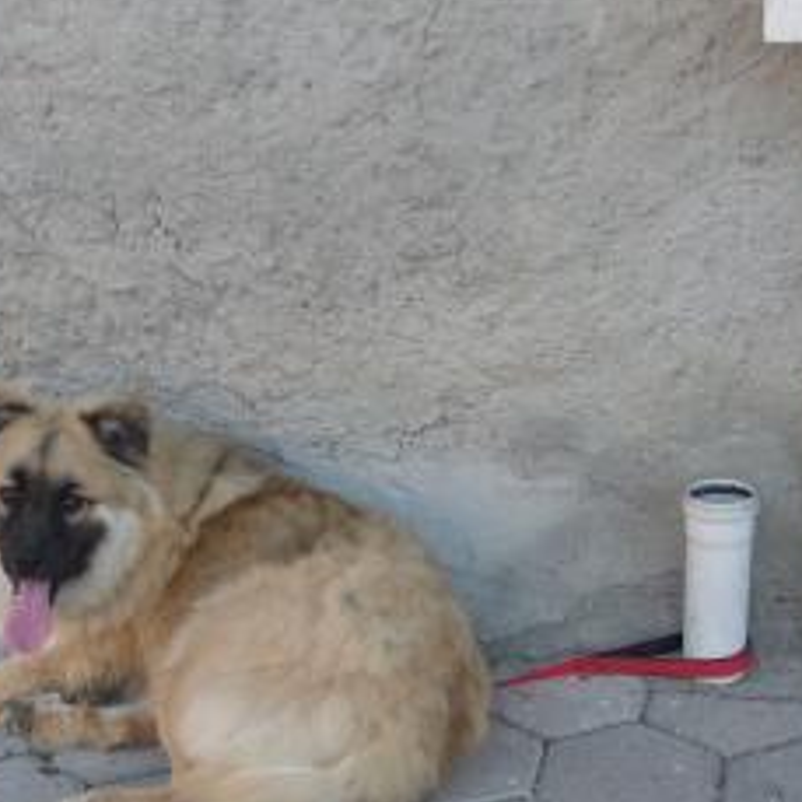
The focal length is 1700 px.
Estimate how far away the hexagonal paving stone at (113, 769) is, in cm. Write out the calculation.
Opposite edges: (47, 772), (166, 759)
Actual size: about 30.6 cm
Apparent size = sqrt((166 - 47)^2 + (772 - 759)^2) = 120 px
Depth = focal length * actual size / apparent size = 1700 * 30.6 / 120 = 433.5 cm
